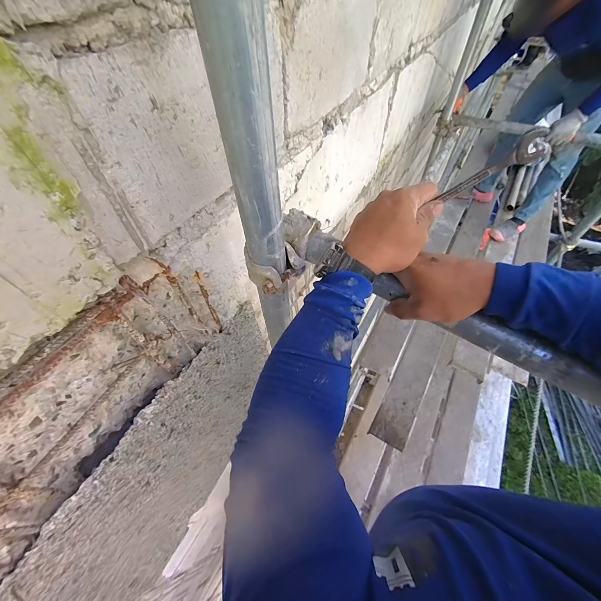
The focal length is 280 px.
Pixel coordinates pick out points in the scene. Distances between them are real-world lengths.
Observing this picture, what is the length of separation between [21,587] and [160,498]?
0.960 ft

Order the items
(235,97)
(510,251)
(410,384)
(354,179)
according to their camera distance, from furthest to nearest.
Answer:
(510,251)
(410,384)
(354,179)
(235,97)

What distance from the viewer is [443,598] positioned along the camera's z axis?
0.523 feet

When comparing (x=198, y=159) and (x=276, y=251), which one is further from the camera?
(x=198, y=159)

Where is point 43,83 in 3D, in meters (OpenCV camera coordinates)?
(-0.213, -0.180, 0.229)

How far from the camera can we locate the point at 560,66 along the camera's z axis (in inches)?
53.03

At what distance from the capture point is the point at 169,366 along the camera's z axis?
0.590m

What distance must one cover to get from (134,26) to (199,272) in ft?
1.036

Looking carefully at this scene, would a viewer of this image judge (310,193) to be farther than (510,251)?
No

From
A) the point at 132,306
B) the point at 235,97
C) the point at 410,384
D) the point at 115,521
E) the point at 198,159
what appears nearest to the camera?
the point at 235,97

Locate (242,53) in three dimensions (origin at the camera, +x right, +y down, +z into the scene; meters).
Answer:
(-0.040, -0.171, 0.190)

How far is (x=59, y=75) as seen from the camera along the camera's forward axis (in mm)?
233

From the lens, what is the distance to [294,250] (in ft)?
1.293

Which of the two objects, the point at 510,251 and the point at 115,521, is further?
the point at 510,251

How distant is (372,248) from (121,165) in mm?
296

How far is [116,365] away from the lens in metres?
0.501

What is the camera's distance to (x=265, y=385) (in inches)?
11.88

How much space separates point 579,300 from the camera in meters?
0.248

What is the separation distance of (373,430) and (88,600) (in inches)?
36.98

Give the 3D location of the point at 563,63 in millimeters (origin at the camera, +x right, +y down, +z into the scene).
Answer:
(1268, -1142, 1329)

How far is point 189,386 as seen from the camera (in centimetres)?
61.8

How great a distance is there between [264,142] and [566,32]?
5.686ft

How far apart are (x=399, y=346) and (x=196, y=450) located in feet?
3.040
